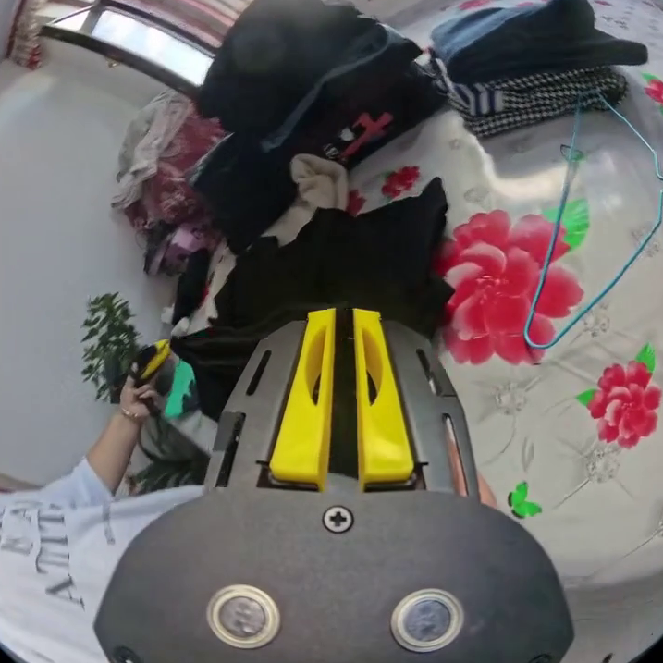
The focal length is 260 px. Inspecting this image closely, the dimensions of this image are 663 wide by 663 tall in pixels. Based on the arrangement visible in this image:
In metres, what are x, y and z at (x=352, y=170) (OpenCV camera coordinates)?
(0.046, -0.345, 0.498)

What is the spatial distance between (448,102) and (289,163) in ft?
1.148

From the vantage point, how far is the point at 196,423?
2.152 ft

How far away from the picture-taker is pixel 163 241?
3.316ft

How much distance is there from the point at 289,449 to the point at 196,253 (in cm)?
116.2

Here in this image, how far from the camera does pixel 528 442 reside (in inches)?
7.27

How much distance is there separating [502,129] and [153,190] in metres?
1.245

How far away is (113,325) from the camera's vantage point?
29.78 inches

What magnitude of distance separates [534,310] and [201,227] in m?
1.204

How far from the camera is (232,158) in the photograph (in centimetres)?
52.1

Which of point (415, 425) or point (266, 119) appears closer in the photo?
point (415, 425)

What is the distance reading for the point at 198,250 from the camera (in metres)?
1.016

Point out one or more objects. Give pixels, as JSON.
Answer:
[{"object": "teal wire hanger", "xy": [625, 238]}]

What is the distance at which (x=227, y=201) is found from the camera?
58.2 cm

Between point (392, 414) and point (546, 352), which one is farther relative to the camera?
point (546, 352)

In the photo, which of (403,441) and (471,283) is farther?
(471,283)

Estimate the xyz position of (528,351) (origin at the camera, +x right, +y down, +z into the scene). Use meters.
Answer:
(0.188, 0.021, 0.208)

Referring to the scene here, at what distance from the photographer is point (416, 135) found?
0.395m
